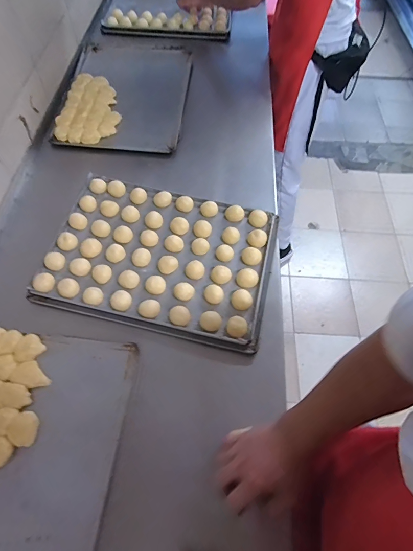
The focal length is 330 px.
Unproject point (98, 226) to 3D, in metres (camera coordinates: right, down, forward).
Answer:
(-0.230, -0.105, 0.703)

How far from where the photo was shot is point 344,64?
1.06 m

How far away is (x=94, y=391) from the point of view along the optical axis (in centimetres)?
56.1

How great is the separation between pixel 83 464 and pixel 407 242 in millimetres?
1918

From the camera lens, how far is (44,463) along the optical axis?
0.51 m

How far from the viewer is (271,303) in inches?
25.57

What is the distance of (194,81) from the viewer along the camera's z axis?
1.06 meters

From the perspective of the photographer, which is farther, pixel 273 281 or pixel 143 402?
pixel 273 281

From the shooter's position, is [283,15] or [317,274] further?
[317,274]

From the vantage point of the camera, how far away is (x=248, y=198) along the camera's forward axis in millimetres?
805

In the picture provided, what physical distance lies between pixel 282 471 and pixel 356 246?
1581mm

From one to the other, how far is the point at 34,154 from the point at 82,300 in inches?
18.60

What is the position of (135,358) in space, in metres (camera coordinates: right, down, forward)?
(-0.127, 0.149, 0.590)

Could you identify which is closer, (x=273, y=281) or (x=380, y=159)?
(x=273, y=281)

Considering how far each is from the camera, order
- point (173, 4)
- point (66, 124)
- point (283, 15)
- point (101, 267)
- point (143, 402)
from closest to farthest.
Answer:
point (143, 402) → point (101, 267) → point (66, 124) → point (283, 15) → point (173, 4)

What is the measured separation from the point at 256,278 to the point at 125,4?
4.218ft

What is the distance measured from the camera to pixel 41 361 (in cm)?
58.0

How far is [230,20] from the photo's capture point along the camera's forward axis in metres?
1.18

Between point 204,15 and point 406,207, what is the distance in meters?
1.50

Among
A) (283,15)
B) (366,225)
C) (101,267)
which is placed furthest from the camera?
(366,225)

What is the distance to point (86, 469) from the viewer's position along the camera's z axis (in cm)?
51.0

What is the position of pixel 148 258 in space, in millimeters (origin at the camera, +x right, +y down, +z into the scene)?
(-119, -34, 674)

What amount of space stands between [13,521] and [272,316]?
1.688ft
